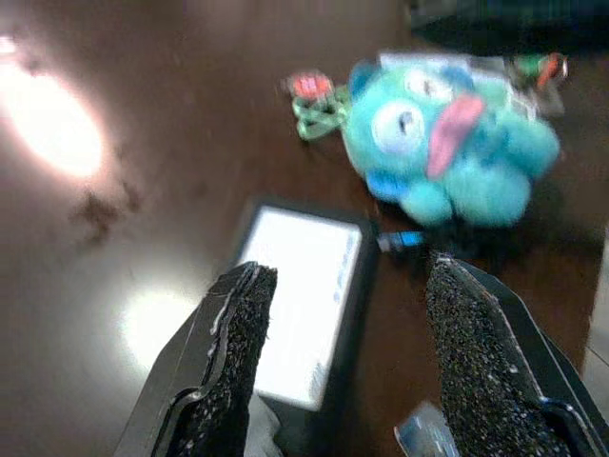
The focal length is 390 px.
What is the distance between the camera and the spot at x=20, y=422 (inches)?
5.8
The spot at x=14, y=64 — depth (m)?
0.285
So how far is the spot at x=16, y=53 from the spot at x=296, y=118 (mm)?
235
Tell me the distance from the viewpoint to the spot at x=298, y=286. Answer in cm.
17.3
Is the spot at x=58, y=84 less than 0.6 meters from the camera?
yes
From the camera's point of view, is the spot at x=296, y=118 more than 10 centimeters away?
yes
